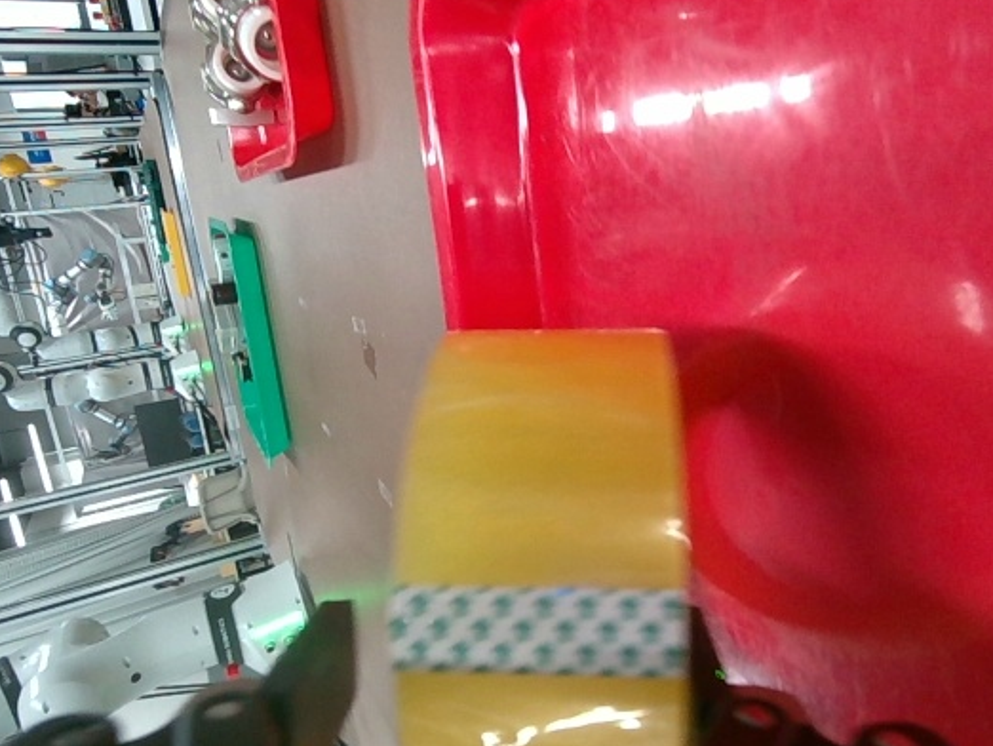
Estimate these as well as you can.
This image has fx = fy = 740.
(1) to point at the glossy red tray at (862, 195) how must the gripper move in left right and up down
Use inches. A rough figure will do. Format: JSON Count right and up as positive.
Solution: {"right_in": 3, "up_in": 4}
